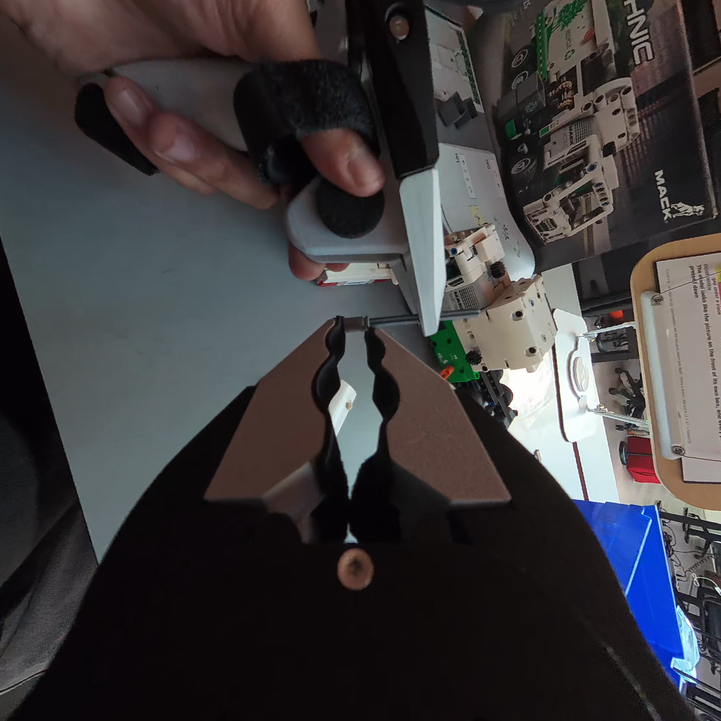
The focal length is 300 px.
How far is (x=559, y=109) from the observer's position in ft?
1.248

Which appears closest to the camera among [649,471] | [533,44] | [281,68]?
[281,68]

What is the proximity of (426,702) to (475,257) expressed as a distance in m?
0.255

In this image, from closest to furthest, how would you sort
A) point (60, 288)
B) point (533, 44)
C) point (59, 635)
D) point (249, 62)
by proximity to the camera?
point (249, 62)
point (60, 288)
point (59, 635)
point (533, 44)

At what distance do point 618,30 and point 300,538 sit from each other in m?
0.555

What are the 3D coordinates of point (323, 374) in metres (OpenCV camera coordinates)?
(-0.012, 0.005, 0.102)

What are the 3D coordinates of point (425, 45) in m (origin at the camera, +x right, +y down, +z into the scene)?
(0.019, -0.093, 0.090)

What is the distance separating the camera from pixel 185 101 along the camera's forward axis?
0.109 m

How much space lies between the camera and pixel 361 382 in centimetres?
25.3

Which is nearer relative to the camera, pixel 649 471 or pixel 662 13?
pixel 662 13

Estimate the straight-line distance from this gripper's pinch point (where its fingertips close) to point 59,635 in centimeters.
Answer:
31.9

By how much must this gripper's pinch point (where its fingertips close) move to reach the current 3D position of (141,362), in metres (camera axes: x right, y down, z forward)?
(-0.118, 0.016, 0.011)

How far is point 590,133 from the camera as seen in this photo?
0.367 metres

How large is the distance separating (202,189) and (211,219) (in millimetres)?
69

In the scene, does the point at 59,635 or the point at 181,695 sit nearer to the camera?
the point at 181,695

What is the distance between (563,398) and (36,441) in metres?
0.602

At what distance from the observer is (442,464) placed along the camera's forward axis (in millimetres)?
71

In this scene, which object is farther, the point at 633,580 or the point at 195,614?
the point at 633,580

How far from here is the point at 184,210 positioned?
0.184 m

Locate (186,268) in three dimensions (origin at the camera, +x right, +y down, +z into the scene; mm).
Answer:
(-105, -55, 182)

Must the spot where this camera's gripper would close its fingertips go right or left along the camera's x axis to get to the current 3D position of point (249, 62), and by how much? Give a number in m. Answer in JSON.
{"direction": "left", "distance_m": 0.039}

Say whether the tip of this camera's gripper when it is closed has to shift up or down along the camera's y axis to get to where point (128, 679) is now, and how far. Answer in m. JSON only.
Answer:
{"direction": "down", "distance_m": 0.056}

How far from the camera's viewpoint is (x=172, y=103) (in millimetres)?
109

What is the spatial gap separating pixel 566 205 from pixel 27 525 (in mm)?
585

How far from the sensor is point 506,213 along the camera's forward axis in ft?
1.426

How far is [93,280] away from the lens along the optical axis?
0.155m

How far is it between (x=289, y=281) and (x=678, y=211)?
1.425 ft
